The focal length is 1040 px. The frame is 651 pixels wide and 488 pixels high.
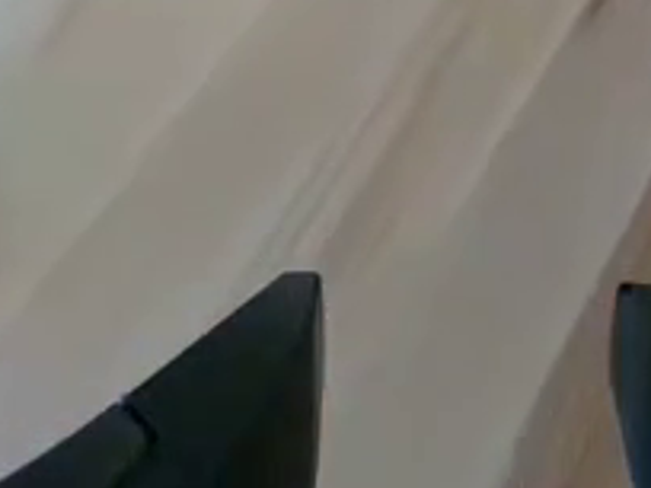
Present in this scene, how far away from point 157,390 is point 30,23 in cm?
28.3

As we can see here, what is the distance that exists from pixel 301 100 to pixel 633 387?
8.97 inches

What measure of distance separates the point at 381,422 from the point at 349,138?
0.284 feet

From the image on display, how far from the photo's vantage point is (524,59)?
1.035 feet

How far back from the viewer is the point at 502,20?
323mm

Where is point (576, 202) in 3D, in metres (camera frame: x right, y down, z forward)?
(0.072, -0.012, 0.292)

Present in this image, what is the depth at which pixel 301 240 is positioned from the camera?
0.965 feet

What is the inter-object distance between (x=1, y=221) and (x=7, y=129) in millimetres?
32

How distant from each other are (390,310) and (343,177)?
44mm

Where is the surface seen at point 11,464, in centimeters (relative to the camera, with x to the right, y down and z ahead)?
(-7.9, 5.5, 27.3)

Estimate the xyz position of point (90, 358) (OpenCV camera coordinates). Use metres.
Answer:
(-0.062, 0.030, 0.284)

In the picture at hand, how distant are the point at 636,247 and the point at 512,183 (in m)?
0.039

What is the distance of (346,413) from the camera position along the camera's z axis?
27.1cm

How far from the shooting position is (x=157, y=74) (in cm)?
32.4

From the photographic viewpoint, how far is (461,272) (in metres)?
0.285

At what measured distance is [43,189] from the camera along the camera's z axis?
0.309 m

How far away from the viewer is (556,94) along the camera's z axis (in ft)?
1.013

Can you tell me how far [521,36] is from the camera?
0.319 meters
